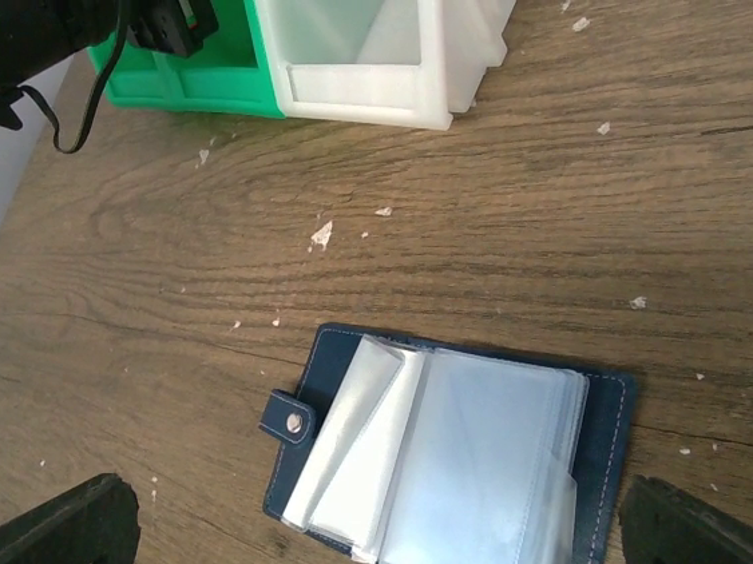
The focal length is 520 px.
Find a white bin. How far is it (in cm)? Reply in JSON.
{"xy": [380, 80], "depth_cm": 26.3}
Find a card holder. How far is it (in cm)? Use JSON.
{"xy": [606, 404], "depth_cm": 19.4}
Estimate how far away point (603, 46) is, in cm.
24.9
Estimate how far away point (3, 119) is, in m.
0.259
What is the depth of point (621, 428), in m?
0.190
